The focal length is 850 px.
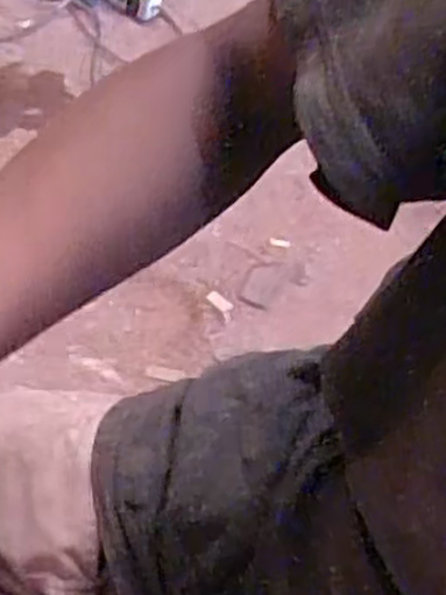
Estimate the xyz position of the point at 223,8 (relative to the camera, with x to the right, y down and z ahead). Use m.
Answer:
(-0.002, -0.518, 1.520)

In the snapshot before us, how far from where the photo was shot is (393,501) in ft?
1.364

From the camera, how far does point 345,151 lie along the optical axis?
284 mm

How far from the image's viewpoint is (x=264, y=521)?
515mm

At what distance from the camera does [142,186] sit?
329mm

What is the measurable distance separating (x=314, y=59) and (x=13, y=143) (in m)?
0.972

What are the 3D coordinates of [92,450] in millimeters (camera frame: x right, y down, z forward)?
(-90, 104, 576)

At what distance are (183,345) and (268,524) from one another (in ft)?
1.744

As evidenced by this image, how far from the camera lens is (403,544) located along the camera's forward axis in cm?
41.3

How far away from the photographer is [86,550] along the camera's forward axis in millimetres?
546

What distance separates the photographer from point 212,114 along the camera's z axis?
13.91 inches

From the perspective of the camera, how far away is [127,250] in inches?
12.95

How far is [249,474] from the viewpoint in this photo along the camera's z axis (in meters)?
0.529

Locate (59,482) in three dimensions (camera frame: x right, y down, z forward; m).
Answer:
(-0.109, 0.124, 0.560)
